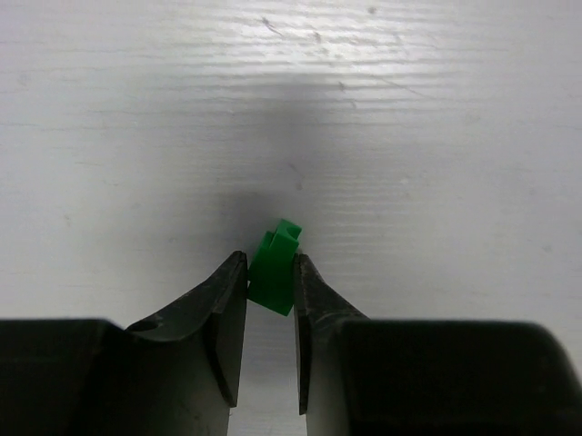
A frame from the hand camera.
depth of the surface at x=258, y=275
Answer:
13.9 cm
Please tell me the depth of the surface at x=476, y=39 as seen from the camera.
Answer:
12.4 cm
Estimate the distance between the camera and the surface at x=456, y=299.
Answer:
15.8 cm
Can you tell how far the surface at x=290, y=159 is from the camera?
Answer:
13.9 cm
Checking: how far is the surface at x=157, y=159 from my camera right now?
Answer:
14.0 cm
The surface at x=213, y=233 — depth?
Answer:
15.0 cm
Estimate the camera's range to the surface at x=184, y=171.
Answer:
14.2 cm
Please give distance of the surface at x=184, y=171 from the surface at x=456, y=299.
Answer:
12.9 cm
